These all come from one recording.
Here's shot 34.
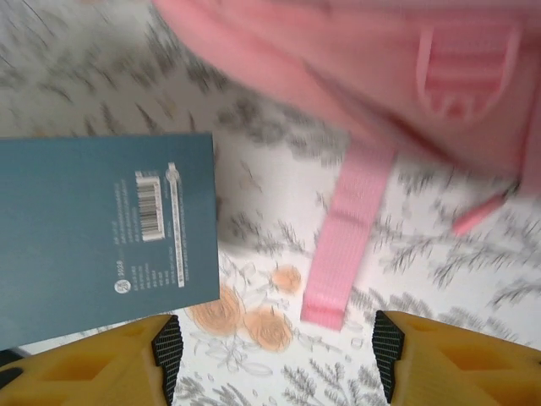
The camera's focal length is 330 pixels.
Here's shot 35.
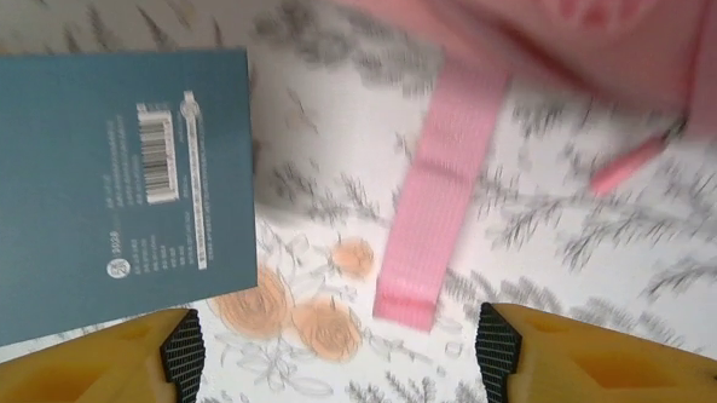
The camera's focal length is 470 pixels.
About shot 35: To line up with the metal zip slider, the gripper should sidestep right.
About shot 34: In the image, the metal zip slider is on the right.
